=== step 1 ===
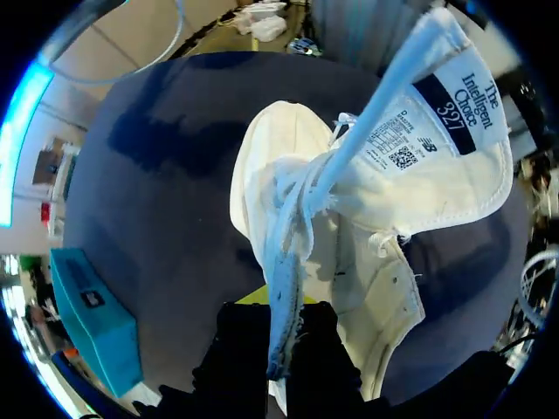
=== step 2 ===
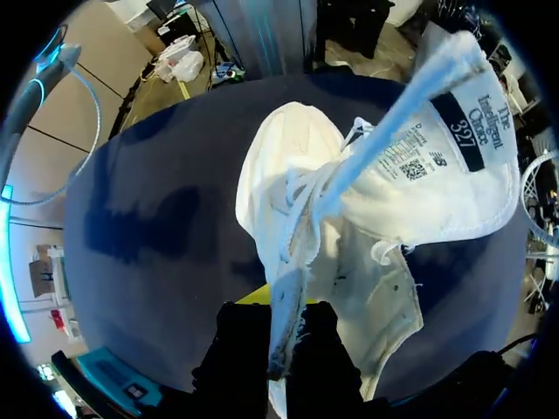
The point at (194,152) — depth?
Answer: ~26.5 centimetres
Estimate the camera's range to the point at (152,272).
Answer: ~25.4 centimetres
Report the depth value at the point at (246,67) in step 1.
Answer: ~27.9 centimetres
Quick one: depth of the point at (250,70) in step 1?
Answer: ~27.7 centimetres
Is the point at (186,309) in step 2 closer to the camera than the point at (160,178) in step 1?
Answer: yes
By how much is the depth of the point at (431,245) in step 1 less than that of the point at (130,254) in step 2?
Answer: 5.8 centimetres
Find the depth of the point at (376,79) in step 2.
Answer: ~23.7 centimetres
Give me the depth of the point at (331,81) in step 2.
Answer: ~24.8 centimetres
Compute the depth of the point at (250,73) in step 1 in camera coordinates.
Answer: ~27.6 centimetres
